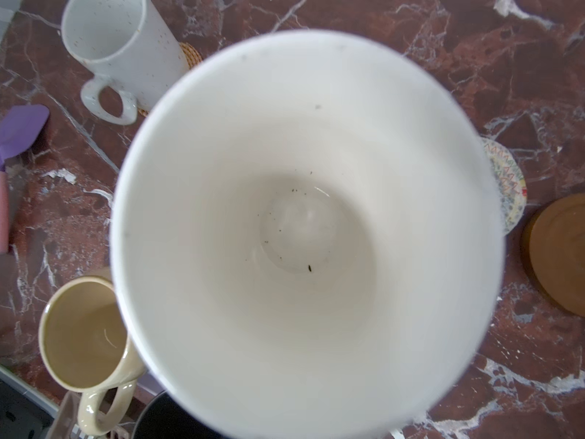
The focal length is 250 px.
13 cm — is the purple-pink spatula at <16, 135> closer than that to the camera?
No.

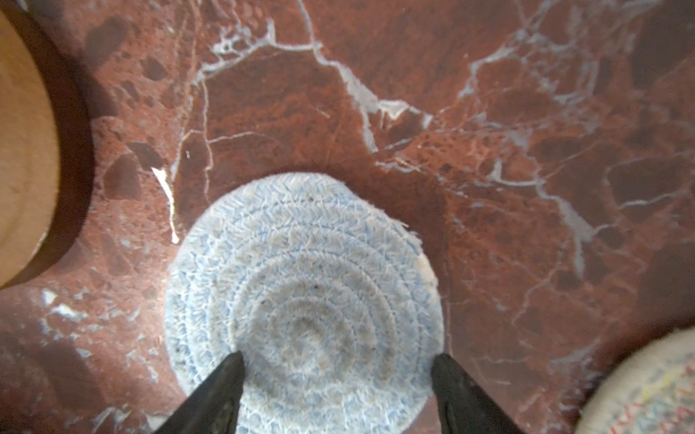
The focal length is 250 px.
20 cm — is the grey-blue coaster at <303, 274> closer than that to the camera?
Yes.

